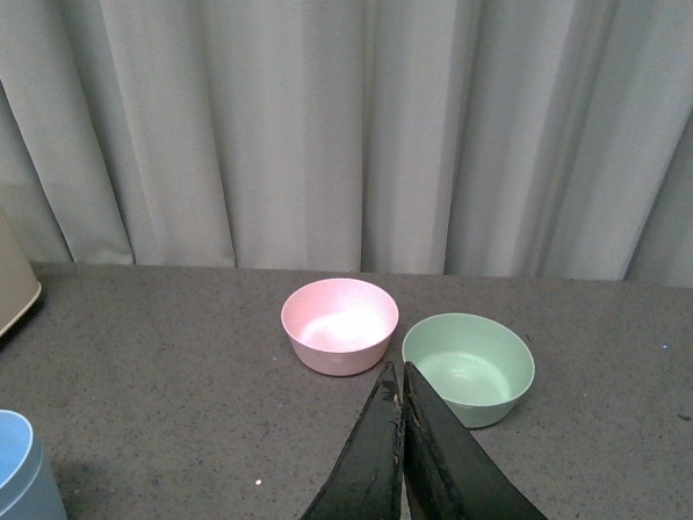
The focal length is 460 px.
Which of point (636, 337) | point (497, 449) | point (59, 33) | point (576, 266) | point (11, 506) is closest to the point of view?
point (11, 506)

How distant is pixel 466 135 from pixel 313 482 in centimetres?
41.9

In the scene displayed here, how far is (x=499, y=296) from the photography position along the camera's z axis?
0.583m

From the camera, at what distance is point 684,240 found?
0.602 meters

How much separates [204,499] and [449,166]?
1.381ft

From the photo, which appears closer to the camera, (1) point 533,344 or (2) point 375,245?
(1) point 533,344

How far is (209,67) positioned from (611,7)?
16.89 inches

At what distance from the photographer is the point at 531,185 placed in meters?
0.556

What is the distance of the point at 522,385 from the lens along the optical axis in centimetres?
40.2

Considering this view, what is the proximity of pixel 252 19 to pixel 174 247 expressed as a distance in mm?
303

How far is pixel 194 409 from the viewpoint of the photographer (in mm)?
423

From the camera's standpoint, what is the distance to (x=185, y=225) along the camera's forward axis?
59.4 centimetres

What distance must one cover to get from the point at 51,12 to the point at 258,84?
211mm

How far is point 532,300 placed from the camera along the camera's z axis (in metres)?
0.576

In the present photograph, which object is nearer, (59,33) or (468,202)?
(59,33)

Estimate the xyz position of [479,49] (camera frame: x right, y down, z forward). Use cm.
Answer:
(14.6, -23.1, 50.8)

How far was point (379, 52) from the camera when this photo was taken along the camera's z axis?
0.506 m

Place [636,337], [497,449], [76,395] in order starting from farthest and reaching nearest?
[636,337] > [76,395] > [497,449]

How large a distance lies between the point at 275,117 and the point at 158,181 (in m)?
0.163

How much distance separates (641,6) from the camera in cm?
47.6

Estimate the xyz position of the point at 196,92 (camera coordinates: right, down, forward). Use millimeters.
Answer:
(-162, -181, 502)

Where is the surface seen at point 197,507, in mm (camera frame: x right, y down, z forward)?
(-112, 187, 342)

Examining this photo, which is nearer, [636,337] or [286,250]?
[636,337]
